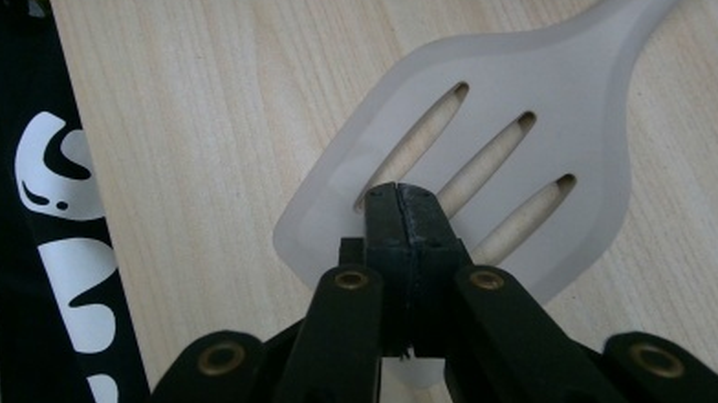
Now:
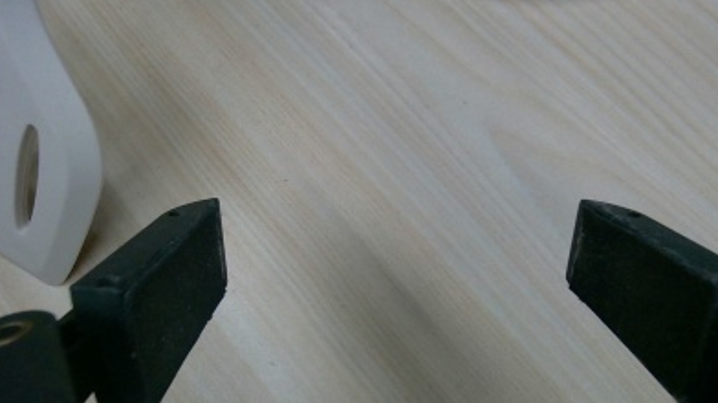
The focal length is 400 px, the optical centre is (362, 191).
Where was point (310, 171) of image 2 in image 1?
out of view
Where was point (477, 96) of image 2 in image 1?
out of view
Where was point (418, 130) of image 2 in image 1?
out of view
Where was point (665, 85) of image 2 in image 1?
out of view
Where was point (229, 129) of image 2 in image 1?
[704, 277]
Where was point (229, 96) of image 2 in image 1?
[716, 223]
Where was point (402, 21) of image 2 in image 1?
out of view
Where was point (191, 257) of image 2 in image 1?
on the gripper
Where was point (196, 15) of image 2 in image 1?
[690, 73]
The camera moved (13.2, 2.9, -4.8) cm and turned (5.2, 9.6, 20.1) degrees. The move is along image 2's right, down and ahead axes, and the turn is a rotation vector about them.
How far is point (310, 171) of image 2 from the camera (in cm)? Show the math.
Match in image 1: out of view, so can't triangulate
Estimated depth ≈ 16.2 cm
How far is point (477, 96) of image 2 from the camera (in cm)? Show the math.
Match in image 1: out of view, so can't triangulate
Estimated depth ≈ 17.0 cm
